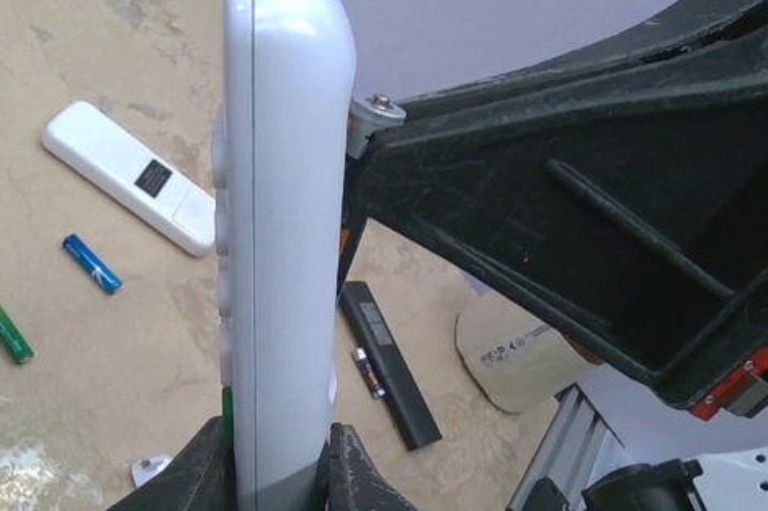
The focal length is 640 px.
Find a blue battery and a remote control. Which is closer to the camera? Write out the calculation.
Blue battery: pixel (90, 263), depth ≈ 38.8 cm
Remote control: pixel (275, 231), depth ≈ 9.3 cm
Compare the depths: 9.3 < 38.8
Answer: remote control
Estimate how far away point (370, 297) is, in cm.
55.5
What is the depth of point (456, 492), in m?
0.517
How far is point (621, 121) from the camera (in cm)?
11.1
